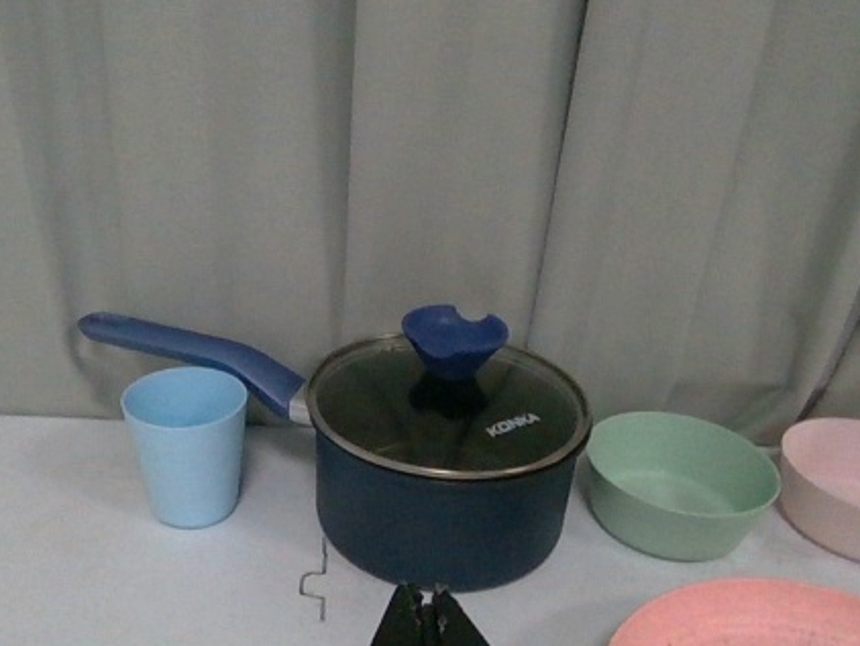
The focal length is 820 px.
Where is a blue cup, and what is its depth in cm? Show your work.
Pixel: (198, 494)
Edges: (183, 367), (183, 526)
Size in pixels = 526 − 367 = 159 px
Actual size ≈ 10.3 cm
Distance from the camera = focal length × actual size ÷ size in pixels = 820 × 10.3 ÷ 159 = 53.1 cm
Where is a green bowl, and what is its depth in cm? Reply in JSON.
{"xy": [679, 488], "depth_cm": 57.4}
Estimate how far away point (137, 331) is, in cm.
55.0
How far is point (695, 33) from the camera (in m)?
0.446
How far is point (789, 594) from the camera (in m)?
0.439
